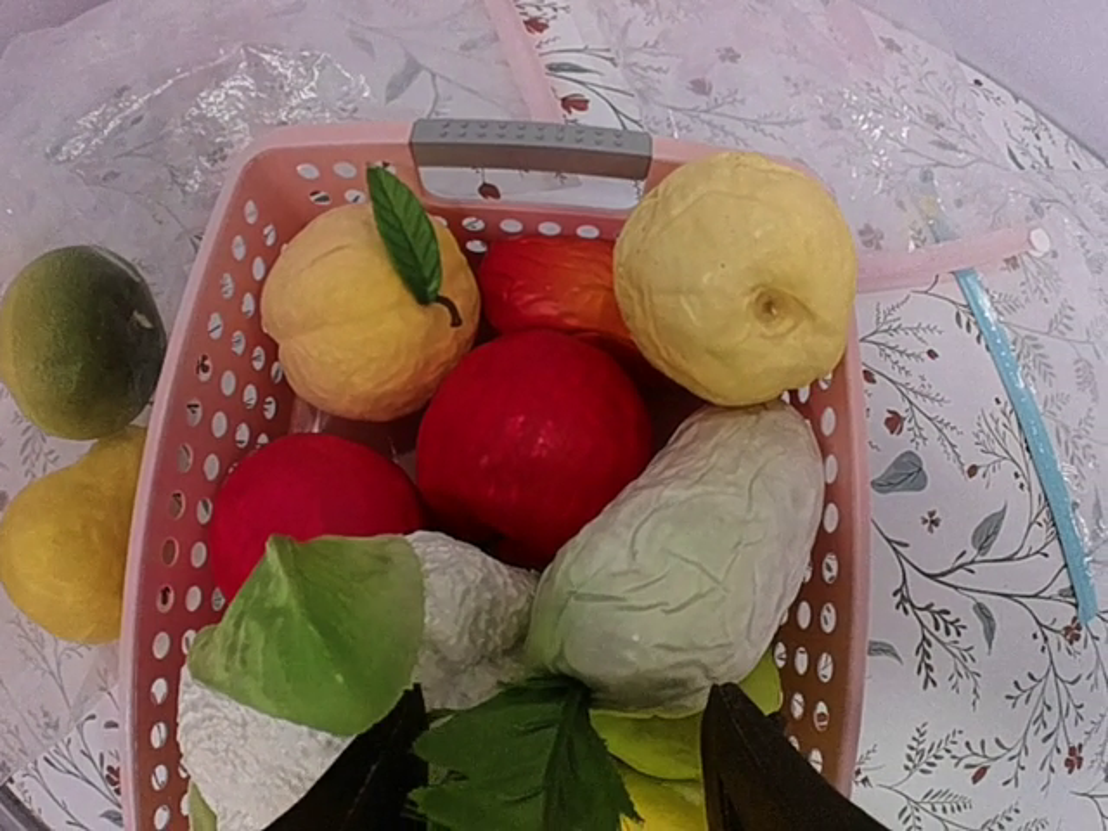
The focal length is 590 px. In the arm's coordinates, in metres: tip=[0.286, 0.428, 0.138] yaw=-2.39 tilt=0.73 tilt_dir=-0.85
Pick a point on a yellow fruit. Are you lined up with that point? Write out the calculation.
Yellow fruit: pixel (736, 260)
Spot straight below the gripper: (564, 714)
Gap right in the image ≈ 0.041 m
Gap up in the image ≈ 0.092 m
Image right, in the arm's axes = (cos(yaw), sin(yaw)) = (cos(-2.39), sin(-2.39)) = (-0.731, -0.683)
Image up, in the arm's axes = (-sin(yaw), cos(yaw)) = (0.683, -0.731)
Move = gap right × image right + gap up × image up = 0.041 × (-0.731, -0.683) + 0.092 × (0.683, -0.731) = (0.033, -0.095) m
Target = tip + move = (0.286, 0.428) + (0.033, -0.095) = (0.319, 0.333) m
Length of the move = √(0.033² + (-0.095)²) = 0.101 m
Lined up (within 0.02 m)? 0.101 ≥ 0.02, so no
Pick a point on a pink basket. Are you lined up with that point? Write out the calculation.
Pink basket: pixel (225, 402)
Spot straight below the gripper: (564, 714)
Gap right in the image ≈ -0.111 m
Gap up in the image ≈ 0.080 m
Image right, in the arm's axes = (cos(yaw), sin(yaw)) = (cos(-2.39), sin(-2.39)) = (-0.731, -0.683)
Image up, in the arm's axes = (-sin(yaw), cos(yaw)) = (0.683, -0.731)
Move = gap right × image right + gap up × image up = -0.111 × (-0.731, -0.683) + 0.080 × (0.683, -0.731) = (0.136, 0.017) m
Target = tip + move = (0.286, 0.428) + (0.136, 0.017) = (0.422, 0.445) m
Length of the move = √(0.136² + 0.017²) = 0.137 m
Lined up (within 0.02 m)? 0.137 ≥ 0.02, so no
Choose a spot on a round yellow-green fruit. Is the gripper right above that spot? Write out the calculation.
Round yellow-green fruit: pixel (82, 333)
Spot straight below the gripper: (564, 714)
Gap right in the image ≈ -0.160 m
Gap up in the image ≈ 0.096 m
Image right, in the arm's axes = (cos(yaw), sin(yaw)) = (cos(-2.39), sin(-2.39)) = (-0.731, -0.683)
Image up, in the arm's axes = (-sin(yaw), cos(yaw)) = (0.683, -0.731)
Move = gap right × image right + gap up × image up = -0.160 × (-0.731, -0.683) + 0.096 × (0.683, -0.731) = (0.183, 0.039) m
Target = tip + move = (0.286, 0.428) + (0.183, 0.039) = (0.469, 0.467) m
Length of the move = √(0.183² + 0.039²) = 0.187 m
Lined up (within 0.02 m)? 0.187 ≥ 0.02, so no
